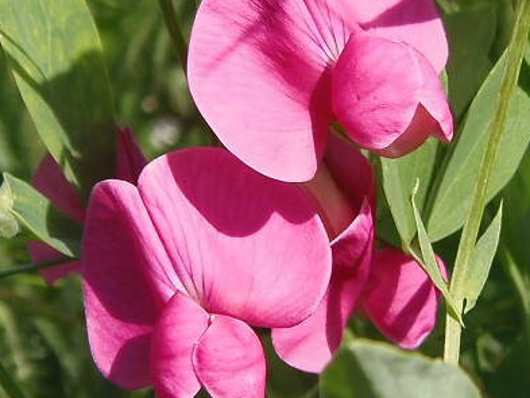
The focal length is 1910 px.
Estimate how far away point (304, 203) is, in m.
0.150
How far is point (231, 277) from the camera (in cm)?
15.0
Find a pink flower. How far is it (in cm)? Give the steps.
Position in the image: (318, 50)
Endpoints: (192, 93), (437, 12)
Size in the image = √((437 − 192)² + (93 − 12)²) = 258 px
Physical size ≈ 2.0 cm
Distance = focal length × physical size / size in the image = 1910 × 2.0 / 258 = 14.8 cm
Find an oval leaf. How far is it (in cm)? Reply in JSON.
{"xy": [47, 38], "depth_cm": 16.1}
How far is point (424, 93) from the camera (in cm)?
14.4
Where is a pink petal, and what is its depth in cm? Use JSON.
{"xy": [260, 69], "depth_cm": 14.8}
